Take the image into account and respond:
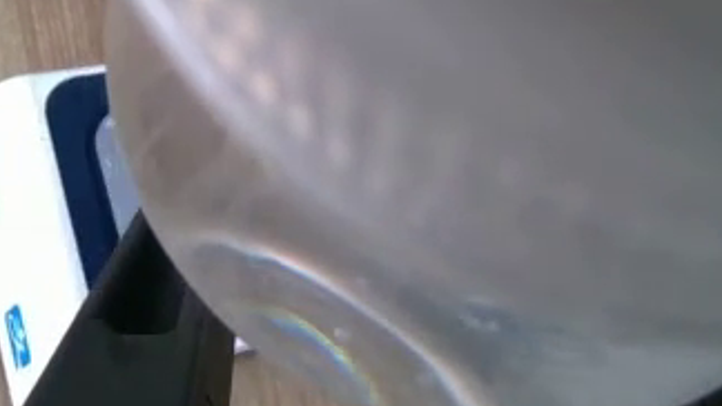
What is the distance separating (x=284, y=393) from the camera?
0.277 metres

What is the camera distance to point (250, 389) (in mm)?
270

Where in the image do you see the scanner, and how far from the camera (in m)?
(41, 230), 0.198 m

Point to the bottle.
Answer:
(533, 39)

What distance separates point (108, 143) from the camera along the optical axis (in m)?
0.206

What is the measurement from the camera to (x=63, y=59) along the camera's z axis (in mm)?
274

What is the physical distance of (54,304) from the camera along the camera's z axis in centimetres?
19.5

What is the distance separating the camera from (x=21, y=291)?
0.207 meters
